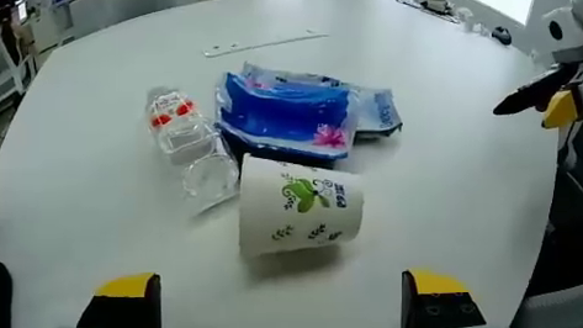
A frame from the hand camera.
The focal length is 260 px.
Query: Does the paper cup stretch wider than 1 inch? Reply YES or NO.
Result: YES.
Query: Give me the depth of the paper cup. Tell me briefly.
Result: It's about 6.3 inches away.
